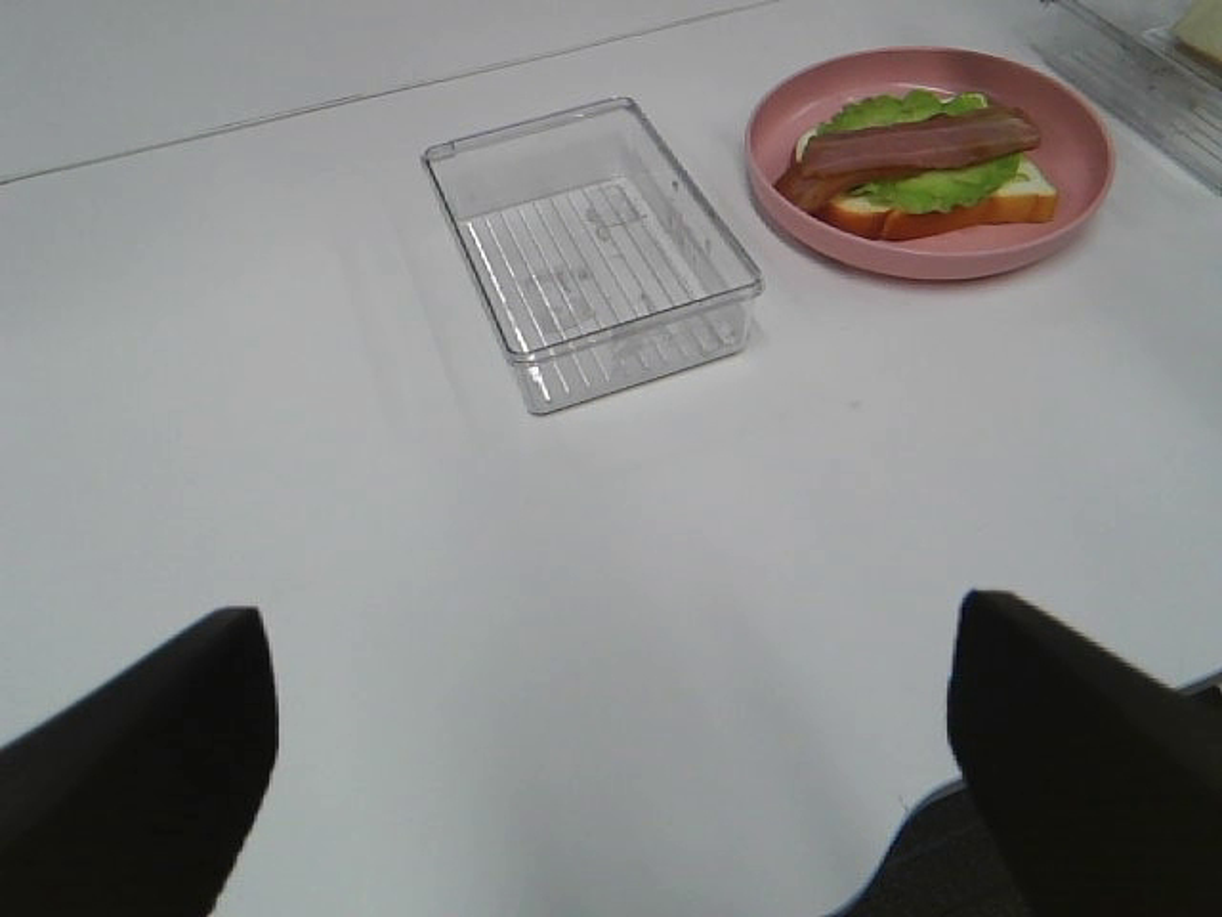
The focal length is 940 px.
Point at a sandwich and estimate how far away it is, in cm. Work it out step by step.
Location: (919, 163)
Endpoints: (777, 182), (1033, 148)
Apparent span = √((1033 - 777)² + (182 - 148)²) = 258 px
Actual span ≈ 14.6 cm
Depth = focal length · actual span / apparent span = 940 · 14.6 / 258 = 53.2 cm
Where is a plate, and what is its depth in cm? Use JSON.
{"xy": [1075, 157], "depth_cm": 56.1}
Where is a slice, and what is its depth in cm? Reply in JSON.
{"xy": [1024, 199], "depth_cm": 53.1}
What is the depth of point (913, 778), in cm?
34.8
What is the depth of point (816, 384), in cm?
47.9
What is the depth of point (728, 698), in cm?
37.2
